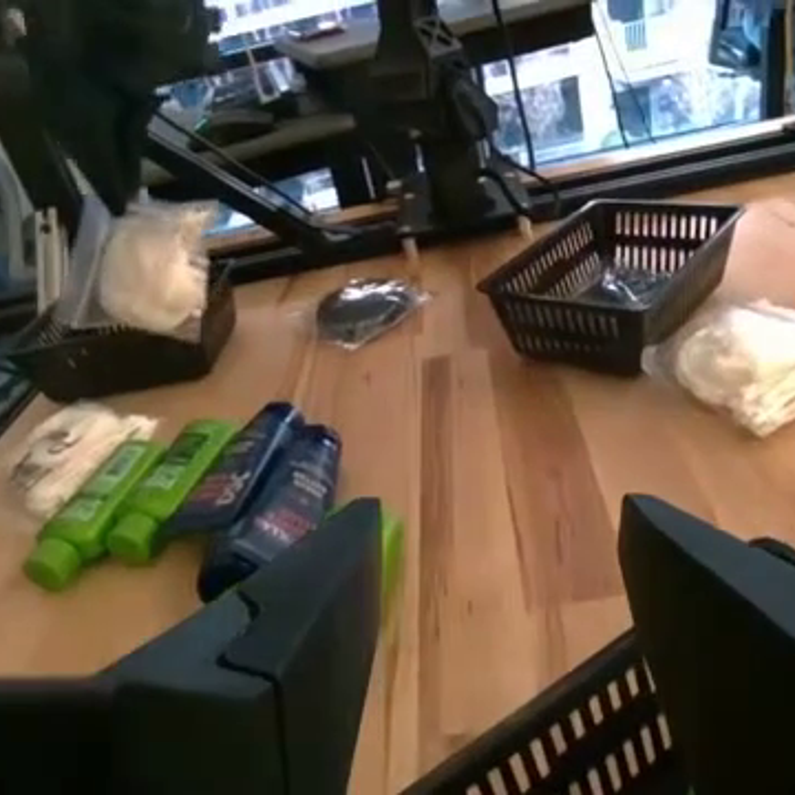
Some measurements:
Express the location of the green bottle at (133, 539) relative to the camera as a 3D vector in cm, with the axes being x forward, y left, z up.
[34.9, 15.2, -7.0]
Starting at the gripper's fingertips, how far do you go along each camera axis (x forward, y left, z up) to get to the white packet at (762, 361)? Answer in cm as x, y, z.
[25.4, -15.0, 3.7]
